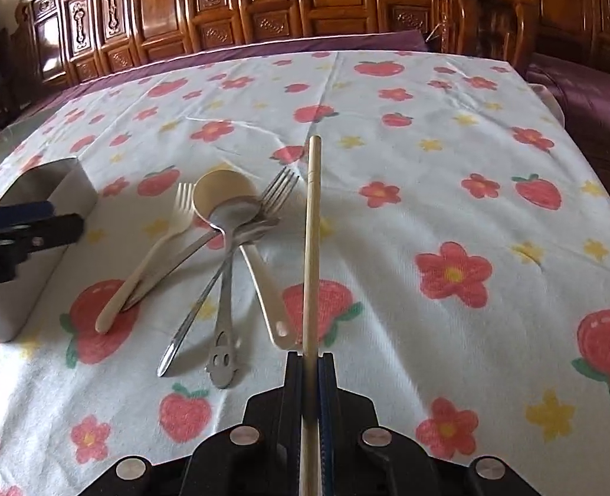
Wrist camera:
[INFO] closest between the steel tin at (25, 291) and the tablecloth at (489, 161): steel tin
[INFO] closest between the point at (308, 48) and the point at (156, 324): point at (156, 324)
[INFO] closest between the point at (124, 279) and the point at (243, 446): point at (243, 446)
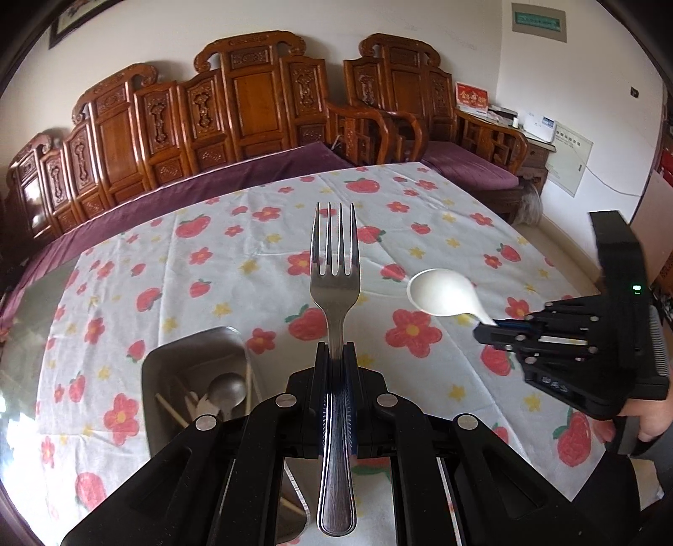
[INFO] closest between the point at (364, 507) and the metal spoon at (227, 389): point at (364, 507)
[INFO] closest between the point at (191, 116) and the grey metal utensil box at (156, 369): grey metal utensil box at (156, 369)
[INFO] closest between the point at (486, 163) and the point at (547, 334): point at (547, 334)
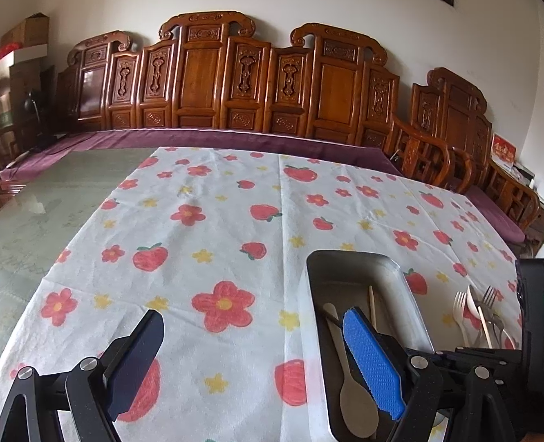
[INFO] closest between the tablecloth at (214, 219) and the point at (331, 168): tablecloth at (214, 219)
[INFO] closest between the point at (139, 346) and the point at (372, 186): point at (139, 346)
[INFO] closest between the point at (246, 311) and the point at (411, 104): point at (246, 311)
